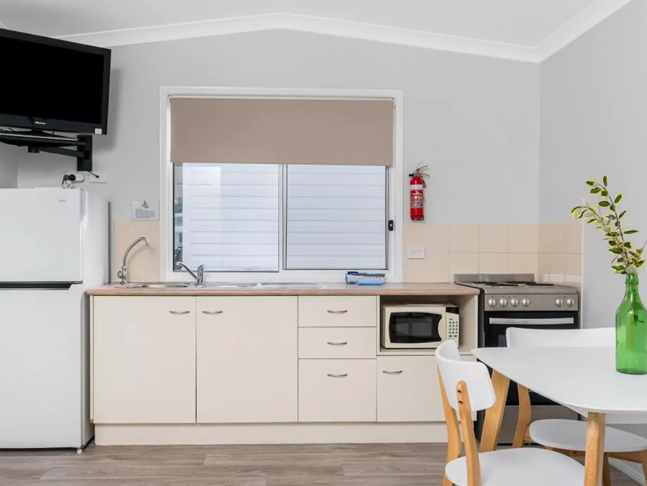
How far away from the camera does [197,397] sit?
3686mm

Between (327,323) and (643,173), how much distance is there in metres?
1.85

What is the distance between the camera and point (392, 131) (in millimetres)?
4395

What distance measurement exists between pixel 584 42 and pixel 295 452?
2.94m

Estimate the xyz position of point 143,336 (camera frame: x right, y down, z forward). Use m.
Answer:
(-1.06, 0.55, 3.65)

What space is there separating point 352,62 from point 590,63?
4.87 feet

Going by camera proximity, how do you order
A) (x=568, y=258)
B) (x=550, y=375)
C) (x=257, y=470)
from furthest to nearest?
(x=568, y=258)
(x=257, y=470)
(x=550, y=375)

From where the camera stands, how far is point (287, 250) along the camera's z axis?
174 inches

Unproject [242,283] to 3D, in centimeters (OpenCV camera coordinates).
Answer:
(-55, 27, 423)

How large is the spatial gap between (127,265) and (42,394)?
103 cm

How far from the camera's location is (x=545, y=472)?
2.11 meters

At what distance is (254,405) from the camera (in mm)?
3726

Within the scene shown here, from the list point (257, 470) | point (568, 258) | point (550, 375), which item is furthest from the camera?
point (568, 258)

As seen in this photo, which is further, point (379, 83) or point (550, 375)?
point (379, 83)

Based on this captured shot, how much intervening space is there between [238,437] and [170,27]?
2671 mm

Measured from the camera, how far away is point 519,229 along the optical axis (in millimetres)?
4459

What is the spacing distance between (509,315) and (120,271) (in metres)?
2.44

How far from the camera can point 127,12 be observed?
12.6ft

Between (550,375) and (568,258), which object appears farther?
(568,258)

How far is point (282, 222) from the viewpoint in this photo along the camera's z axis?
4415mm

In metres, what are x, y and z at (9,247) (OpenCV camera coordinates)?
(-1.75, 0.02, 3.44)

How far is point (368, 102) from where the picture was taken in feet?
14.4

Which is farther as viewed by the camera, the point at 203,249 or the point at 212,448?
the point at 203,249
